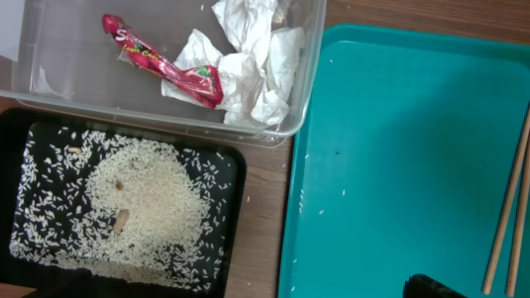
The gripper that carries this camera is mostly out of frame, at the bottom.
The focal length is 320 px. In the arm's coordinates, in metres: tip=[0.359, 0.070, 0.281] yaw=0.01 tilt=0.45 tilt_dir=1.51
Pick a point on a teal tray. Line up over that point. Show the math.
Teal tray: at (407, 137)
Going straight down, the gripper lands at: (242, 200)
Error right in the image: about 0.198 m
Error up in the image: about 0.078 m
Image right, in the arm's axes = (cos(yaw), sin(yaw)) = (cos(0.01), sin(0.01)) = (1.000, 0.010)
Image up, in the arm's axes = (-sin(yaw), cos(yaw)) = (-0.010, 1.000)
Move = error right * image right + error up * image up = 0.198 * (1.000, 0.010) + 0.078 * (-0.010, 1.000) = (0.197, 0.080) m
Target = tip + move = (0.359, 0.070) + (0.197, 0.080) = (0.556, 0.150) m
Length of the move = sqrt(0.197^2 + 0.080^2) = 0.213 m
Lined up already (within 0.02 m)? 0.213 >= 0.02, so no
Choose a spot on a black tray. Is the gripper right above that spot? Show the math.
Black tray: at (0, 267)
Going straight down, the gripper lands at: (242, 200)
Error right in the image: about -0.280 m
Error up in the image: about -0.082 m
Image right, in the arm's axes = (cos(yaw), sin(yaw)) = (cos(0.01), sin(0.01)) = (1.000, 0.010)
Image up, in the arm's axes = (-sin(yaw), cos(yaw)) = (-0.010, 1.000)
Move = error right * image right + error up * image up = -0.280 * (1.000, 0.010) + (-0.082) * (-0.010, 1.000) = (-0.279, -0.085) m
Target = tip + move = (0.359, 0.070) + (-0.279, -0.085) = (0.080, -0.015) m
Length of the move = sqrt((-0.279)^2 + (-0.085)^2) = 0.292 m
Lined up (within 0.02 m)? 0.292 >= 0.02, so no
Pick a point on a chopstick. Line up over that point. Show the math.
Chopstick: at (513, 182)
Going straight down, the gripper lands at: (242, 200)
Error right in the image: about 0.328 m
Error up in the image: about 0.025 m
Image right, in the arm's axes = (cos(yaw), sin(yaw)) = (cos(0.01), sin(0.01)) = (1.000, 0.010)
Image up, in the arm's axes = (-sin(yaw), cos(yaw)) = (-0.010, 1.000)
Move = error right * image right + error up * image up = 0.328 * (1.000, 0.010) + 0.025 * (-0.010, 1.000) = (0.328, 0.028) m
Target = tip + move = (0.359, 0.070) + (0.328, 0.028) = (0.687, 0.098) m
Length of the move = sqrt(0.328^2 + 0.028^2) = 0.329 m
Lined up already (within 0.02 m)? 0.329 >= 0.02, so no
